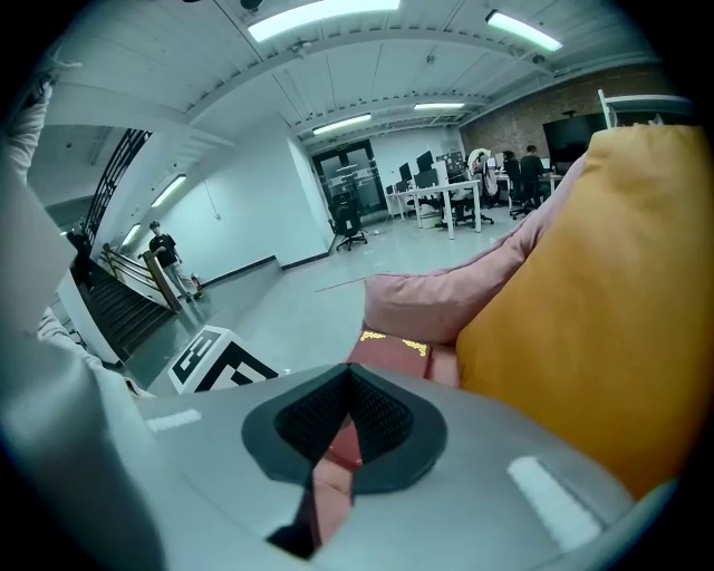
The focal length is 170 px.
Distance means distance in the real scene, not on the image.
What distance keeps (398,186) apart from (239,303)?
3.80 m

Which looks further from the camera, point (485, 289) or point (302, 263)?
point (302, 263)

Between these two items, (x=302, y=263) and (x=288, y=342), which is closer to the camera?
(x=288, y=342)

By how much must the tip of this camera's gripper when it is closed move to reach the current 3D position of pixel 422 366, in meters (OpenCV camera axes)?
(0.147, 0.121, 0.206)

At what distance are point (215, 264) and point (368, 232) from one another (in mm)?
3690

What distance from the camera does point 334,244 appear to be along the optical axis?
3914mm

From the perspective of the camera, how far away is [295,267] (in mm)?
3234

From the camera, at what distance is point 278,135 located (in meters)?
2.28

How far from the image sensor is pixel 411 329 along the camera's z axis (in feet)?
1.28

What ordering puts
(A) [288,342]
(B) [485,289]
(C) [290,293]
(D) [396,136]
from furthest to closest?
(D) [396,136], (C) [290,293], (A) [288,342], (B) [485,289]

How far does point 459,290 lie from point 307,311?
1488mm

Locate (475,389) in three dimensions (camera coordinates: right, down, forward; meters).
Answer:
(0.170, 0.151, 0.182)

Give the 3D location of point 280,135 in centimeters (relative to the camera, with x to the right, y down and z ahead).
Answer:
(-131.0, -261.1, 228.2)

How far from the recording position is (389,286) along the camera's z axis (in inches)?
16.44

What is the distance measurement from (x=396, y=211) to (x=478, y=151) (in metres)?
2.71

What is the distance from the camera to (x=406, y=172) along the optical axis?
3.05 meters

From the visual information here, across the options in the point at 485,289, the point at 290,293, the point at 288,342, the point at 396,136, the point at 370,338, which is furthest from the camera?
the point at 396,136

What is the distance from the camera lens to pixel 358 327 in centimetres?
121.3

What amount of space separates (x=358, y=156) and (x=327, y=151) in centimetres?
88.6

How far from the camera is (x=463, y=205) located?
7.871 feet

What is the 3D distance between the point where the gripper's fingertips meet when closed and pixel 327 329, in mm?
1239

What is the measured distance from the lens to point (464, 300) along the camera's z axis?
314 mm

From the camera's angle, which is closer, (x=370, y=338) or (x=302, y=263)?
(x=370, y=338)

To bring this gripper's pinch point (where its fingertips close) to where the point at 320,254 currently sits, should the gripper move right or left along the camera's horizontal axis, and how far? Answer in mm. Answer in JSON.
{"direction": "left", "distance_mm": 650}

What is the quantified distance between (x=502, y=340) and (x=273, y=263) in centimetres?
335.1

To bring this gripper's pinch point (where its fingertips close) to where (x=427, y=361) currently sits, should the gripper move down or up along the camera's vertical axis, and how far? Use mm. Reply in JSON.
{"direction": "down", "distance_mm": 117}

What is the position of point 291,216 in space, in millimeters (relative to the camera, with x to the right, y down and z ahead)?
(-1159, -1211, 2896)
